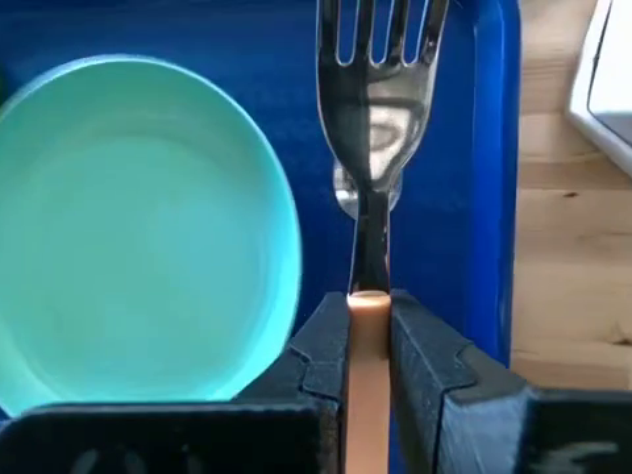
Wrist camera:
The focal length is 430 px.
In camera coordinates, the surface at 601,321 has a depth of 246 millimetres.
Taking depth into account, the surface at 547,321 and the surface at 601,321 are 30 millimetres apart.
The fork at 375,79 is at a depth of 102 millimetres.
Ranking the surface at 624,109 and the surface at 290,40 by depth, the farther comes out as the surface at 290,40.
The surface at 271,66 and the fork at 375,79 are 207 millimetres apart.
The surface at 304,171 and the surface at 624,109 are 176 millimetres apart.
